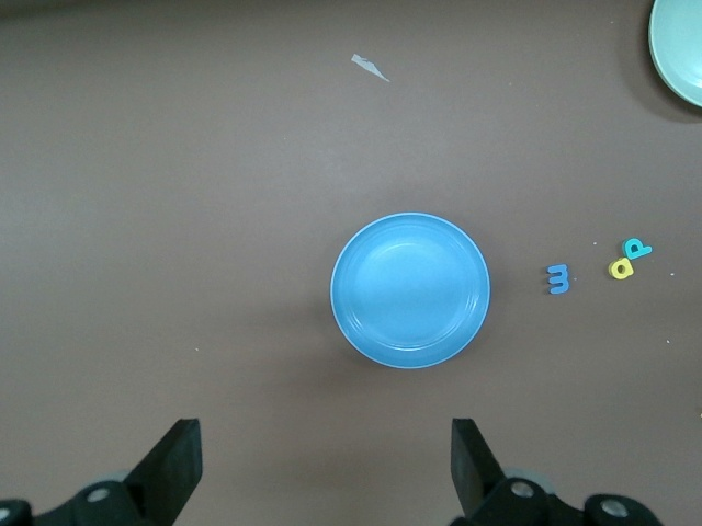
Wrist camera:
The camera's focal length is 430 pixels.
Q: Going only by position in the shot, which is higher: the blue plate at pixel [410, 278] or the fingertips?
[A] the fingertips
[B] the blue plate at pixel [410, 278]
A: [B] the blue plate at pixel [410, 278]
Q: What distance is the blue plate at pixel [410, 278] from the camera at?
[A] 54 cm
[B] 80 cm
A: [A] 54 cm
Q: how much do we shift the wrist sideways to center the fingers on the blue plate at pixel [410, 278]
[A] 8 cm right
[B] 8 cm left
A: [A] 8 cm right
